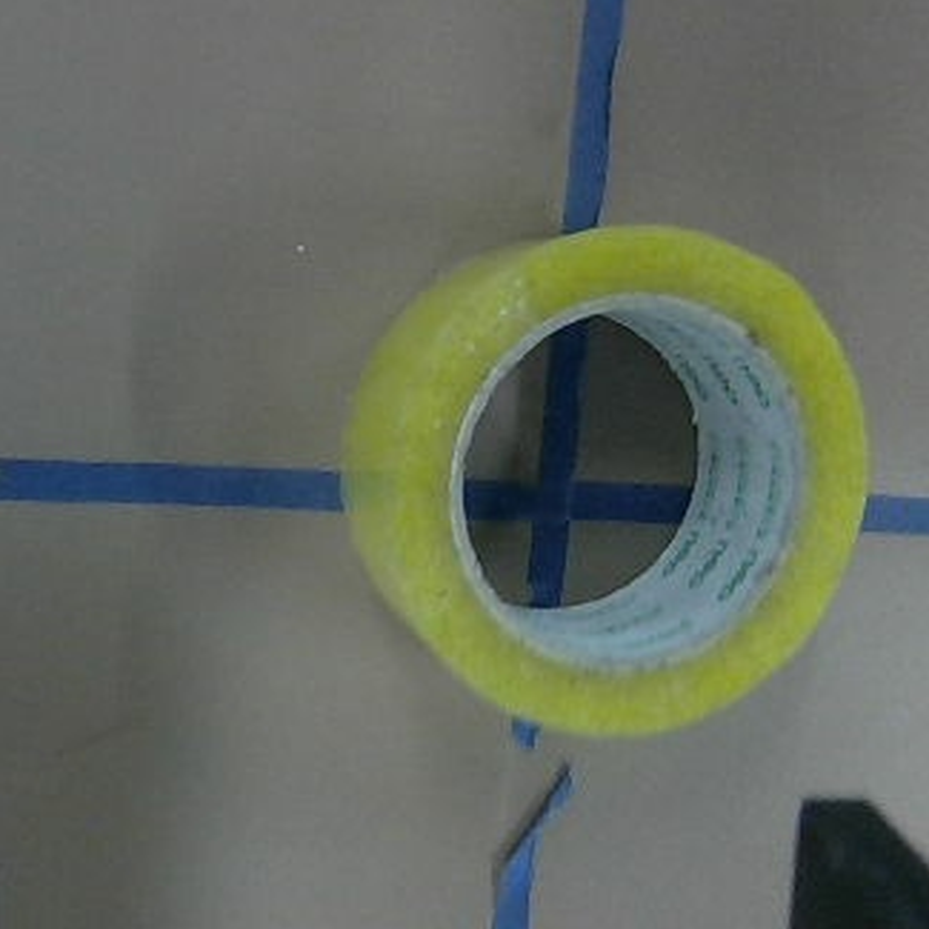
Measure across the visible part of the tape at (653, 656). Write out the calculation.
Physical span ≈ 11.0 cm
Opposite edges: (604, 230), (604, 733)
Span in the image = 733 − 230 = 503 px
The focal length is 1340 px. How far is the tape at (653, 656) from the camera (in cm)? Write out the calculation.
Depth = focal length × physical span / span in the image = 1340 × 11.0 / 503 = 29.3 cm
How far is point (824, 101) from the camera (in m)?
0.337
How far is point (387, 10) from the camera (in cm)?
31.8
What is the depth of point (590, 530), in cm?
34.4
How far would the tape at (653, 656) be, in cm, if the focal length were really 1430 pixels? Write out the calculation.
Depth = focal length × physical span / span in the image = 1430 × 11.0 / 503 = 31.3 cm
